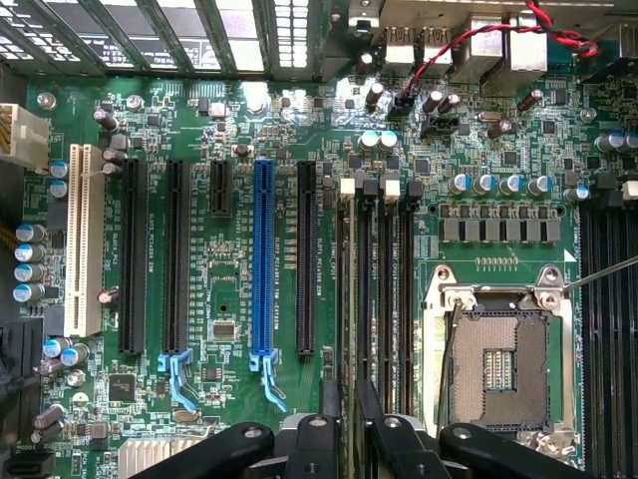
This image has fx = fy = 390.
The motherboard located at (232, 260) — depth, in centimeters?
19.1 cm.
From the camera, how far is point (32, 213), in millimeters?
186 mm.
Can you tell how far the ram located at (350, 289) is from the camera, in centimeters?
The camera is 18.9 cm from the ram located at (350, 289).
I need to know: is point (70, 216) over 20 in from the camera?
No.
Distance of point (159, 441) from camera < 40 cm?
Yes.
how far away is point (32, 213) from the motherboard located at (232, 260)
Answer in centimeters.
I'd say 9.8 cm.
